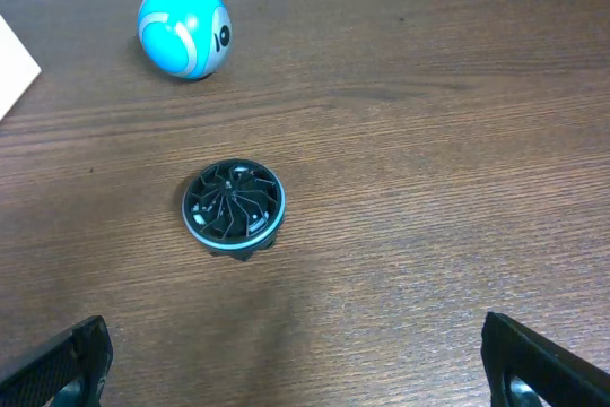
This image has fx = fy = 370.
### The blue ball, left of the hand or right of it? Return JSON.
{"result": "left"}

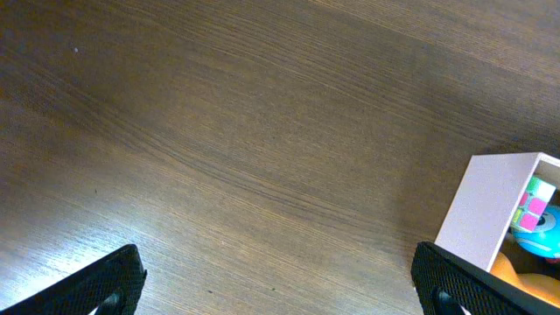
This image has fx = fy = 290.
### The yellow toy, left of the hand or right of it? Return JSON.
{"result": "right"}

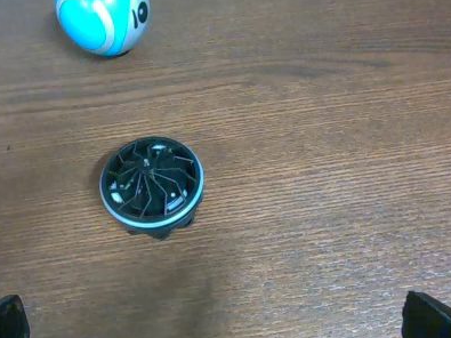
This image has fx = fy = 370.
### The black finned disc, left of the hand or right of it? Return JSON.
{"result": "left"}

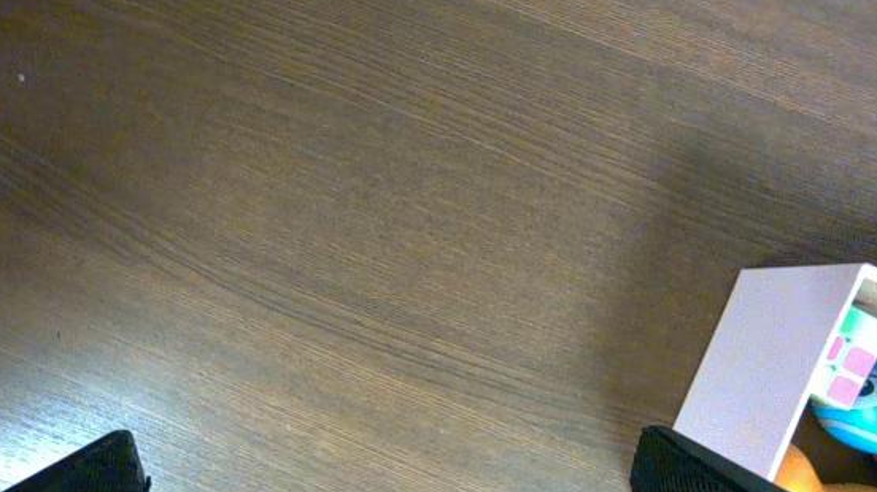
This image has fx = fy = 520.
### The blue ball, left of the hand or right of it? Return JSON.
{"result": "right"}

